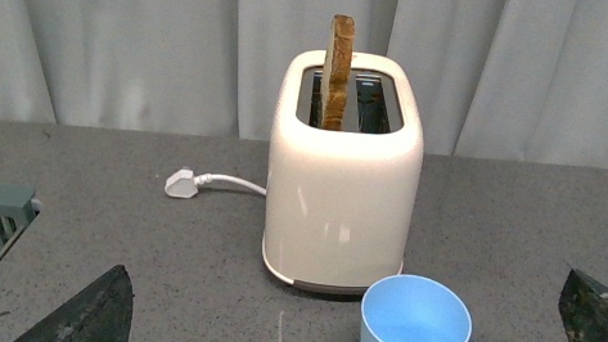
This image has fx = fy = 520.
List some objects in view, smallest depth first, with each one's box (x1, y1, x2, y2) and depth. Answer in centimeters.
bread slice: [320, 14, 355, 131]; 40.0 cm
cream toaster: [262, 50, 423, 294]; 42.1 cm

